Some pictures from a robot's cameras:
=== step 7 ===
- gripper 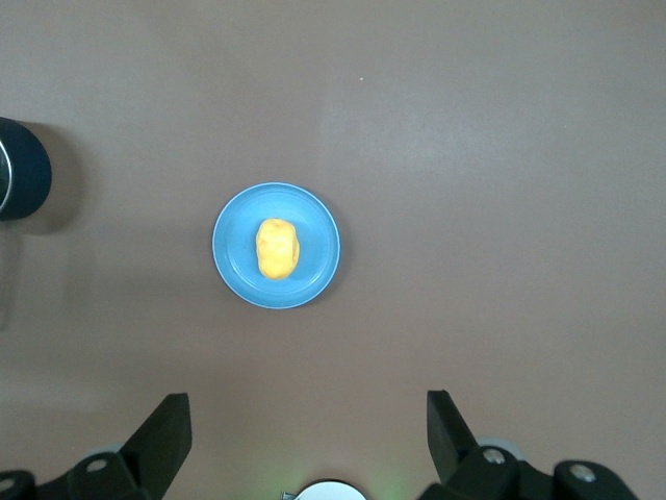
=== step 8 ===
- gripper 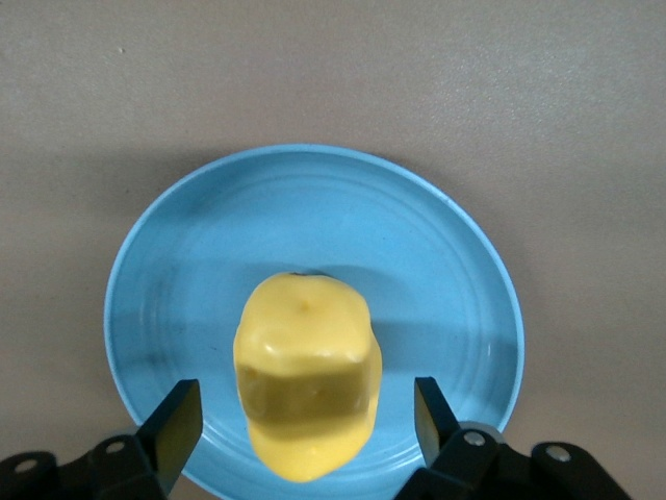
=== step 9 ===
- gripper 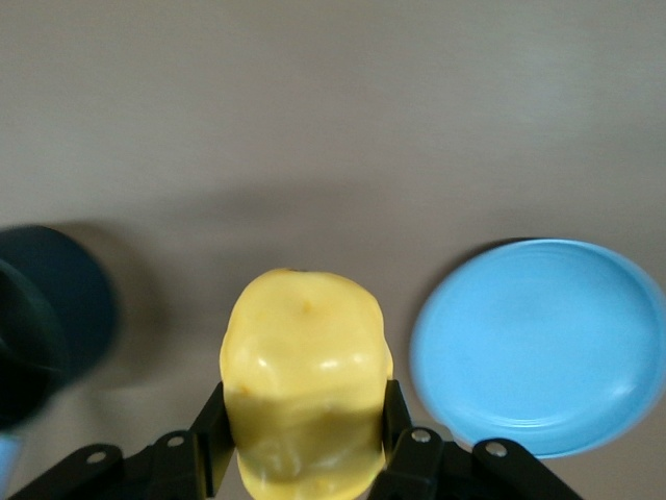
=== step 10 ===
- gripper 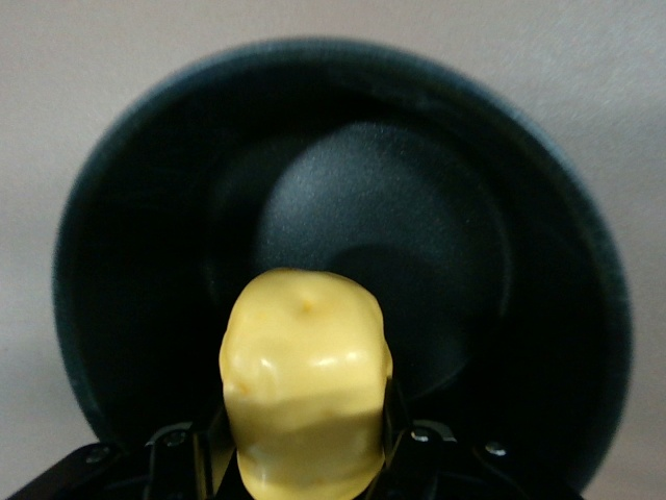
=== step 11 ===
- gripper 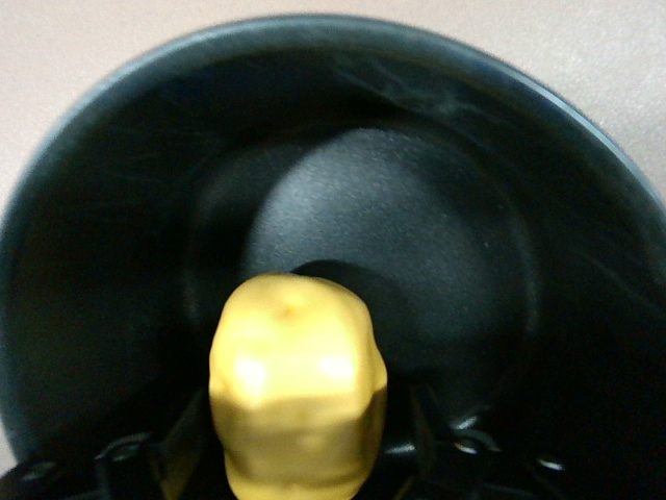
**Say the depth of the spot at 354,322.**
around 13.2 cm

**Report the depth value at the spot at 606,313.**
around 10.7 cm

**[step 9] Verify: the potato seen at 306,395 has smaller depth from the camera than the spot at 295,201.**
yep

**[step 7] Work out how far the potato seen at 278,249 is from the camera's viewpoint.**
around 59.1 cm

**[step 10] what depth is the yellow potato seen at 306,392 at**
around 13.7 cm

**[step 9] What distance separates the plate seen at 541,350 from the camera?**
around 34.0 cm

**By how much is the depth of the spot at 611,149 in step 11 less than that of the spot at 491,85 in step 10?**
9.5 cm

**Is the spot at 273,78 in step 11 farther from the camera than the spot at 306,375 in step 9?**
nope

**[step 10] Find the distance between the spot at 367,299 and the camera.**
around 15.4 cm

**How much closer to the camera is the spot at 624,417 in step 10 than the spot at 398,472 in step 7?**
52.6 cm

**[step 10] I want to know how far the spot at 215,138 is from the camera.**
around 15.0 cm

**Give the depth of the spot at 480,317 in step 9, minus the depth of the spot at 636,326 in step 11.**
24.5 cm

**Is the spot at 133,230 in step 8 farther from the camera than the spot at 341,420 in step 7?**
nope

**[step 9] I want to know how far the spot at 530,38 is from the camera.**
around 29.3 cm

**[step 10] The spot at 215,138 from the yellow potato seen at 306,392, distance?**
around 9.8 cm

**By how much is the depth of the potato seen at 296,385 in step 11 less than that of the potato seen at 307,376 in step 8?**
3.4 cm

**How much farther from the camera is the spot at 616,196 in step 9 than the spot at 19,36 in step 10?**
10.9 cm

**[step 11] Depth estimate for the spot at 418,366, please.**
around 17.2 cm

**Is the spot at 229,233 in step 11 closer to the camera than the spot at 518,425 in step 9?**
yep

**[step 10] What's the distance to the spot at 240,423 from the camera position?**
around 14.0 cm

